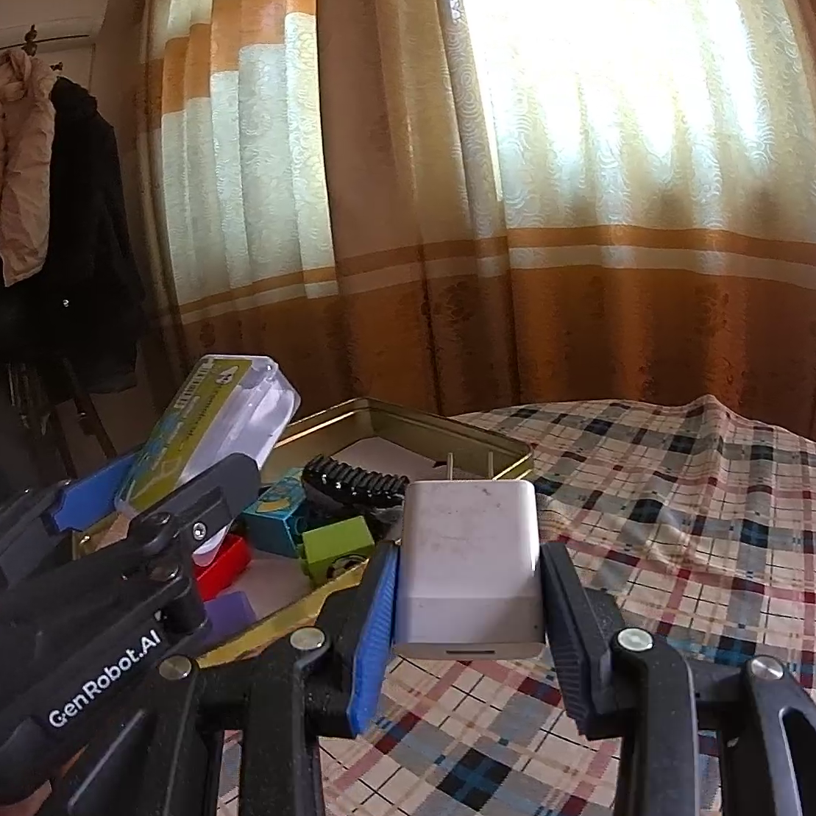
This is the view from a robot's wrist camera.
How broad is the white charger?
Best guess: 0.034 metres.
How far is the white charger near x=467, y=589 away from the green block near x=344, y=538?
Best guess: 0.151 metres.
